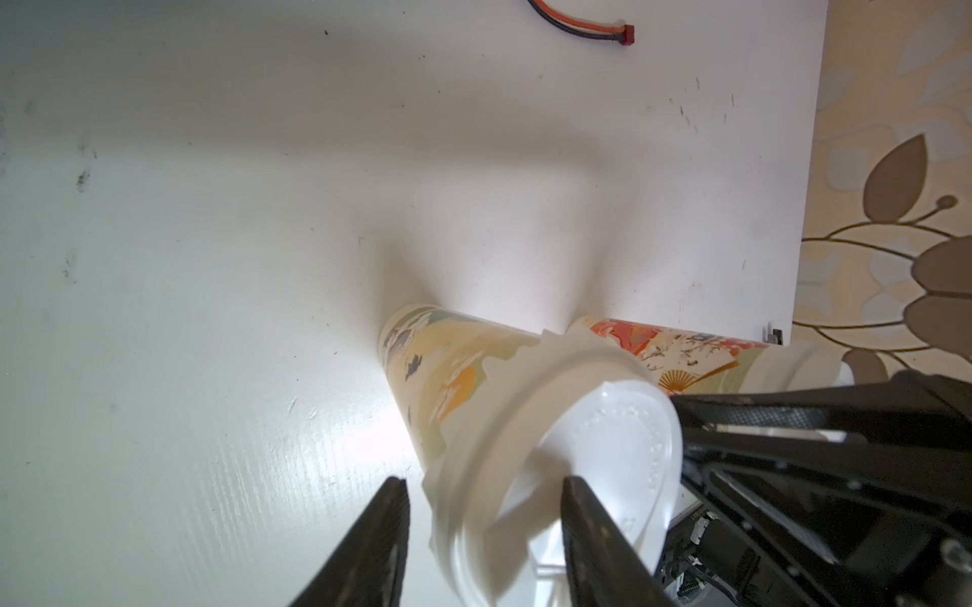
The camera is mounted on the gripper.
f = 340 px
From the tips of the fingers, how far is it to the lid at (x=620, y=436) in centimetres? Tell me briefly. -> The gap from the gripper tips to the lid at (x=620, y=436) is around 4.8 cm.
